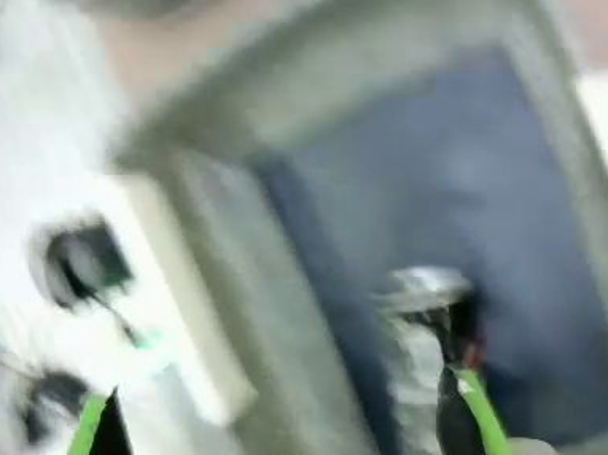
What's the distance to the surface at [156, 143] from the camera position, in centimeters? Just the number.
30
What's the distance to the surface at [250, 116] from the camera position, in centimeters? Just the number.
33
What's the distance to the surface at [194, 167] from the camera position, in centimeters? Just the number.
32
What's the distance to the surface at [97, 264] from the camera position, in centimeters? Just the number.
42
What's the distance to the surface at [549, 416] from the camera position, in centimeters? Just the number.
31
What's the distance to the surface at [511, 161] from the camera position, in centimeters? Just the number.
30
